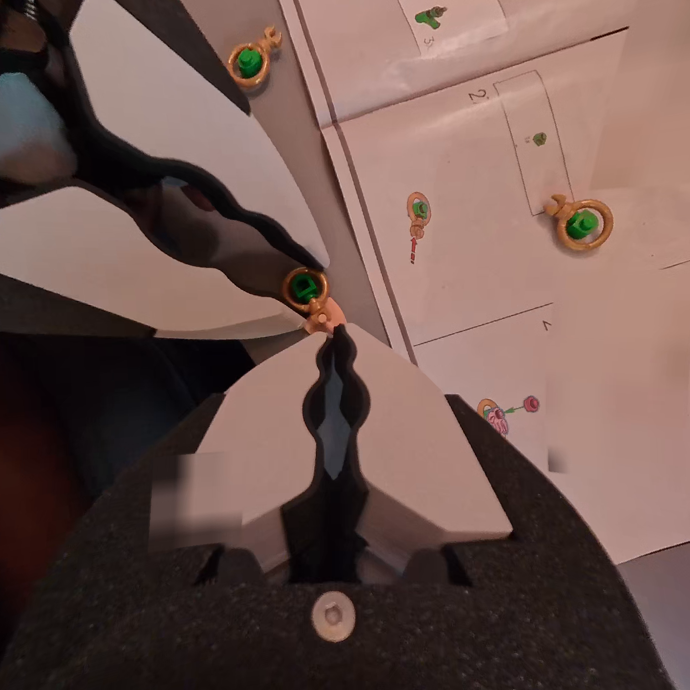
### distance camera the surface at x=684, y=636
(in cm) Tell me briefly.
From where the picture was taken, the surface at x=684, y=636 is about 12.9 cm away.

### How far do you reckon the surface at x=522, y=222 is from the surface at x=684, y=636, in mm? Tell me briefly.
The real-world distance between the surface at x=522, y=222 and the surface at x=684, y=636 is approximately 163 mm.

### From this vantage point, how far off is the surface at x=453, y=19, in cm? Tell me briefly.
The surface at x=453, y=19 sits 16.3 cm from the camera.

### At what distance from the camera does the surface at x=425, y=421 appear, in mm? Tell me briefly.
The range from the camera to the surface at x=425, y=421 is 86 mm.

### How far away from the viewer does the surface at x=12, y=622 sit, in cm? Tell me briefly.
The surface at x=12, y=622 is at a depth of 13.9 cm.

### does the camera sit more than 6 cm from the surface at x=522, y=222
Yes.

